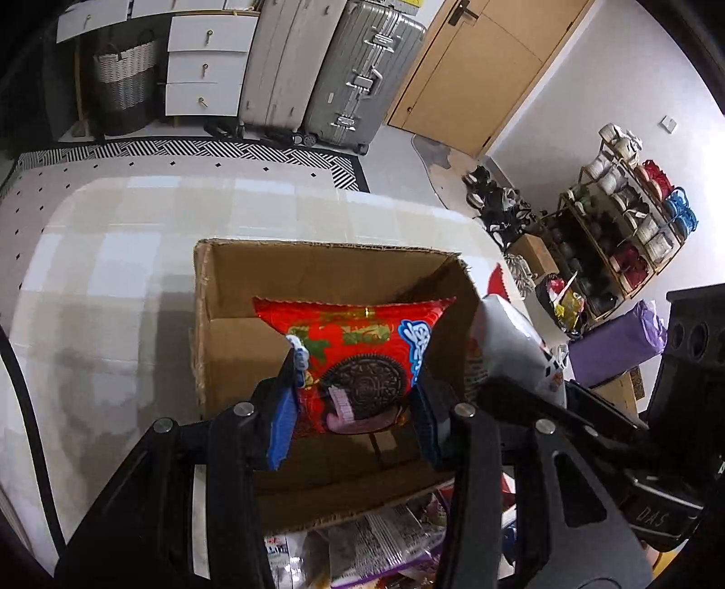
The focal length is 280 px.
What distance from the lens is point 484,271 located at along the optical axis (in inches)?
19.29

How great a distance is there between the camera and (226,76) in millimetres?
1010

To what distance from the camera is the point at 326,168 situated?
1.362 meters

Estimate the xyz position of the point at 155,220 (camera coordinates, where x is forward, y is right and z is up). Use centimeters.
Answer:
(28.4, -25.5, 8.4)

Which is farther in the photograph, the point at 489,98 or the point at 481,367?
the point at 489,98

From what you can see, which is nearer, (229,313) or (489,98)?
(229,313)

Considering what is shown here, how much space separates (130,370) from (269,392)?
0.221m

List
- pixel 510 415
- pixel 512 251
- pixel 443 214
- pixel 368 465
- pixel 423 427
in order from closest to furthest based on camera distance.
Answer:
pixel 423 427 → pixel 510 415 → pixel 368 465 → pixel 443 214 → pixel 512 251

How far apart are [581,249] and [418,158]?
134.9 centimetres

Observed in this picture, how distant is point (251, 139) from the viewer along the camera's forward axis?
1.305 metres

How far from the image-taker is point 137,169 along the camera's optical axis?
3.072ft

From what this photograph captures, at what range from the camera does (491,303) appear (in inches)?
5.70

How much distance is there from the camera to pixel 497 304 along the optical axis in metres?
0.143

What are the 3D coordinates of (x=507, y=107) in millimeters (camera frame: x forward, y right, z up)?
(1956, 1467, 1717)

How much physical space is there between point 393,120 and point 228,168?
1530mm

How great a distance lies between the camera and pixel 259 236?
34.3 cm

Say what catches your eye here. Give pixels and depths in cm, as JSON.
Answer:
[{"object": "open box", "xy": [226, 357], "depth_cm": 21.5}, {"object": "red cookie bag", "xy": [351, 357], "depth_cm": 9.1}]

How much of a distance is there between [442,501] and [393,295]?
0.221 meters
